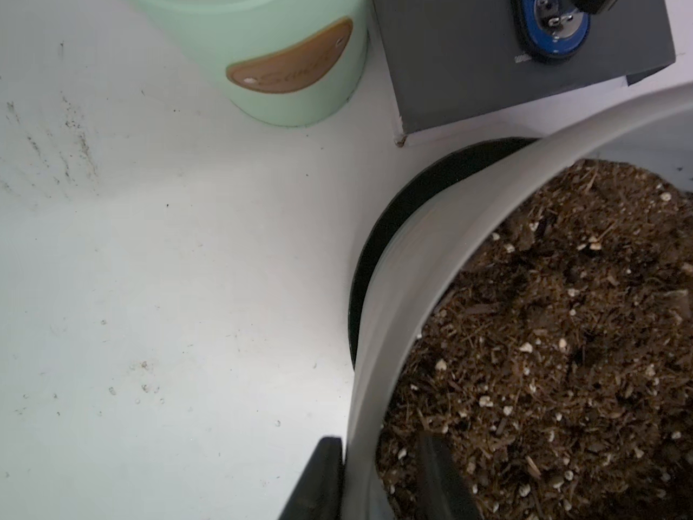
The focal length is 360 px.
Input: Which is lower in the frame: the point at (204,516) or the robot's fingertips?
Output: the point at (204,516)
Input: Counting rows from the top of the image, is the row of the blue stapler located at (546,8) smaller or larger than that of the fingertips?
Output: smaller
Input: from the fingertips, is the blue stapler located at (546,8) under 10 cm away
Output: no
